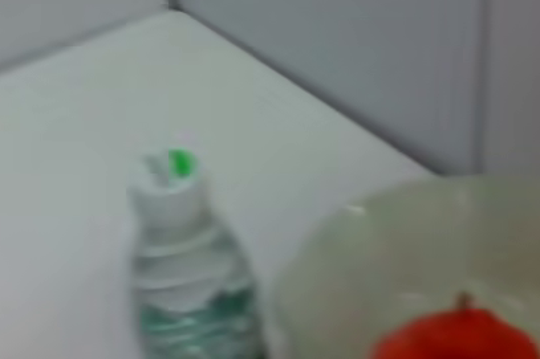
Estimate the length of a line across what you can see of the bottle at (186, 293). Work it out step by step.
Actual span: about 5.4 cm
Edges: (134, 302), (254, 282)
Apparent span = sqrt((254 - 134)^2 + (302 - 282)^2) = 122 px
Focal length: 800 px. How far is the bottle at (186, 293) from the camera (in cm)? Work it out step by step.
Distance from the camera = focal length * actual span / apparent span = 800 * 5.4 / 122 = 35.4 cm
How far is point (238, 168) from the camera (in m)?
0.609
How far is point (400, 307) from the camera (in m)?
0.462
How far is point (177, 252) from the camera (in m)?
0.332
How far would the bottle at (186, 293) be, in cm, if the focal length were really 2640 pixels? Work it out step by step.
Distance from the camera = focal length * actual span / apparent span = 2640 * 5.4 / 122 = 116.9 cm
